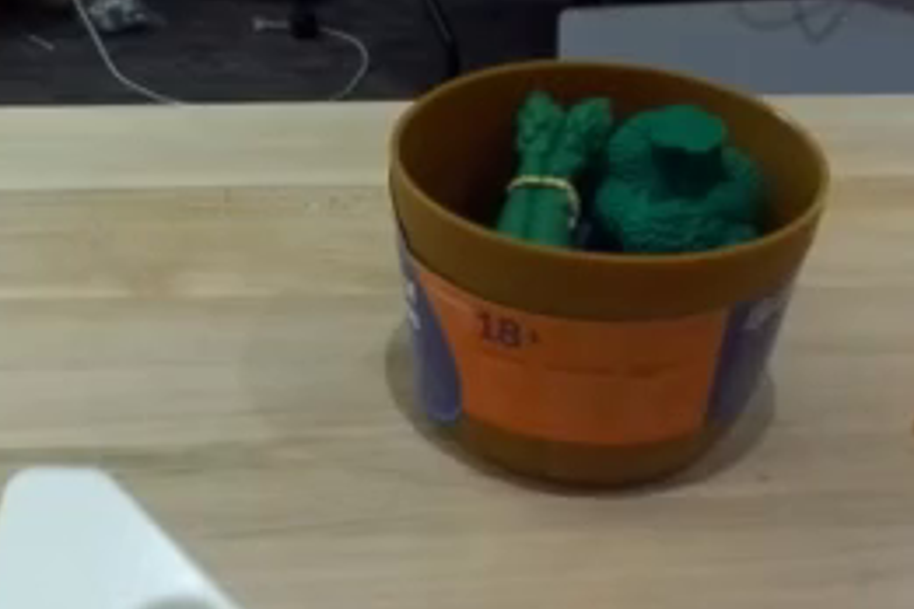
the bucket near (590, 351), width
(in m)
0.117 metres
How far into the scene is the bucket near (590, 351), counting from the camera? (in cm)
38.2 centimetres
